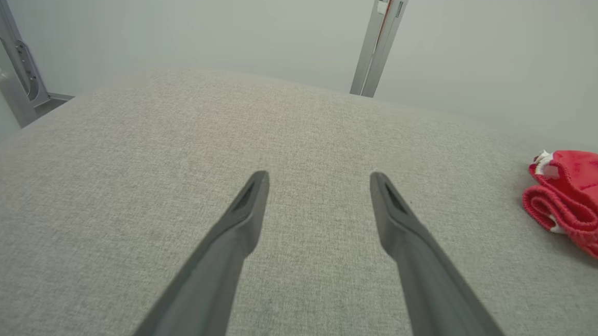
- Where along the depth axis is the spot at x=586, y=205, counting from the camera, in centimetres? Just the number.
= 21.0
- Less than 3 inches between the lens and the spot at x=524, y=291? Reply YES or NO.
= NO.
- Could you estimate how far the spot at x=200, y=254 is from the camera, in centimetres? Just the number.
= 6.8
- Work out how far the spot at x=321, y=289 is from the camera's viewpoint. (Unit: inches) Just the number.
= 6.5
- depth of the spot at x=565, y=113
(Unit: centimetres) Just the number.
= 70.8
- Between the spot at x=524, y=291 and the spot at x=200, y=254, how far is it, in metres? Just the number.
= 0.239
